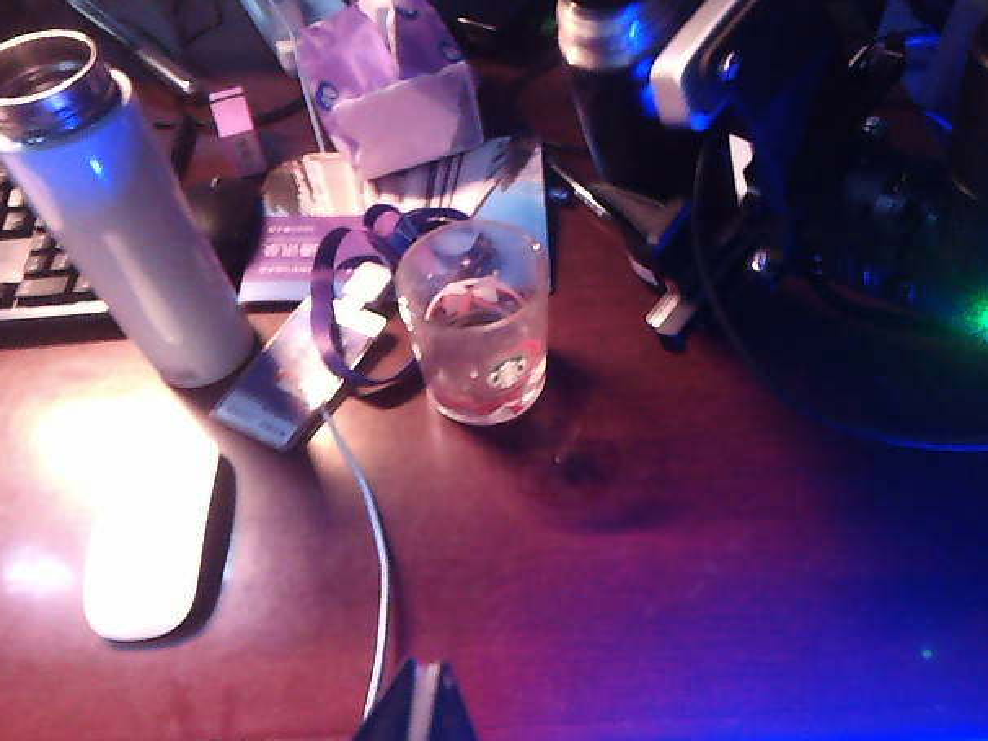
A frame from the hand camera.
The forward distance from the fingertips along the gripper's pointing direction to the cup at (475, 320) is 275 mm.
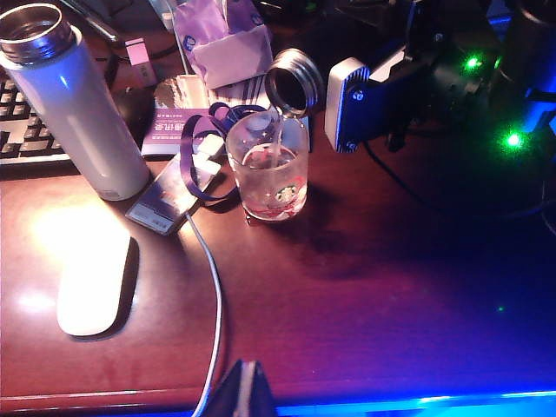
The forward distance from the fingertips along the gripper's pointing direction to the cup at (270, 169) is 258 mm.
